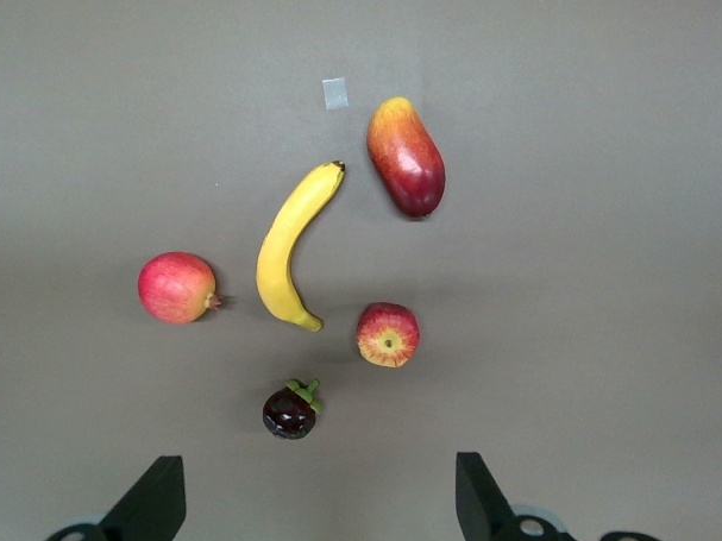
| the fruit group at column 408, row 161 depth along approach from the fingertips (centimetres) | 30 |
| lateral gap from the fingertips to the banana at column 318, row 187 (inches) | 1 left |
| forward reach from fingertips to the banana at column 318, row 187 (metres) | 0.33 |
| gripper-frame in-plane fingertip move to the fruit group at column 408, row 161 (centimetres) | 7 right, 16 up |
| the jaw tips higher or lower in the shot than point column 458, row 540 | higher |
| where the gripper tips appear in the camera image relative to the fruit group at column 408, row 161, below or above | below |
